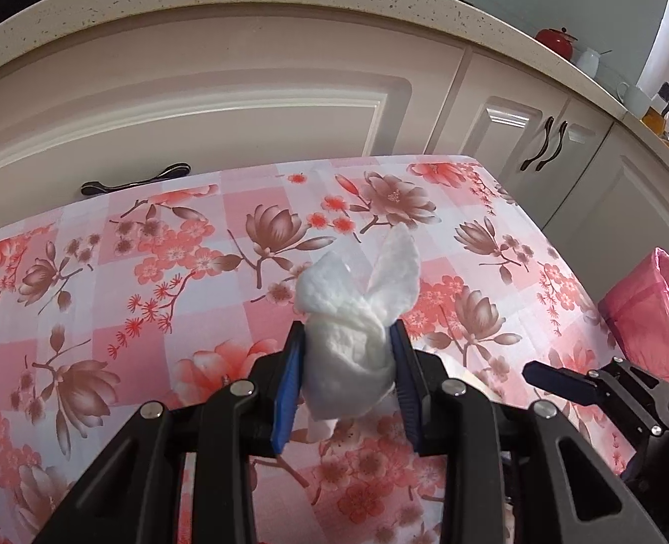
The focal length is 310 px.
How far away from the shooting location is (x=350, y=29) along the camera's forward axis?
0.721ft

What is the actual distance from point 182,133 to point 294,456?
287 millimetres

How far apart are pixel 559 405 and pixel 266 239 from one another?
10.81 inches

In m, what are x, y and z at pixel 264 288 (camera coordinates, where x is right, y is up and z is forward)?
(-0.049, -0.011, 0.211)

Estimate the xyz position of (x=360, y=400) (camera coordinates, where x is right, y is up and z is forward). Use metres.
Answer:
(0.009, -0.048, 0.107)

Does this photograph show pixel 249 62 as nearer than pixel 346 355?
No

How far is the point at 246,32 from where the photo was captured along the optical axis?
7.66 inches

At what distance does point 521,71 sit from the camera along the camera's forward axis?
30.6 centimetres

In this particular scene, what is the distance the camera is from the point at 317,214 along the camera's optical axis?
0.861 ft

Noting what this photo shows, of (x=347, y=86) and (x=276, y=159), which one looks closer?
(x=347, y=86)

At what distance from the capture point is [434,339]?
20.9cm

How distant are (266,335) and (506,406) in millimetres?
149

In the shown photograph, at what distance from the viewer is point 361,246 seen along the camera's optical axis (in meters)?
0.249

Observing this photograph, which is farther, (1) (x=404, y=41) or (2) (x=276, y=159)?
(2) (x=276, y=159)

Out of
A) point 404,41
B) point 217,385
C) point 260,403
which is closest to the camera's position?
point 260,403

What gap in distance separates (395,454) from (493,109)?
1.455ft

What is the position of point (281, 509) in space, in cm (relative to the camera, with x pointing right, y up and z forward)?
(-3.0, -12.9, 12.9)

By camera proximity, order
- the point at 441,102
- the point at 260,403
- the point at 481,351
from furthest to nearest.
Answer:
the point at 441,102 → the point at 481,351 → the point at 260,403

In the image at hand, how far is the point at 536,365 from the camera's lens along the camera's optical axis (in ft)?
0.532

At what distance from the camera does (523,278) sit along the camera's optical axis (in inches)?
10.32

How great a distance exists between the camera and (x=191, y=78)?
21.2 cm

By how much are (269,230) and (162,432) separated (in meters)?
0.196

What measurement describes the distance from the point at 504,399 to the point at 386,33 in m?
0.337
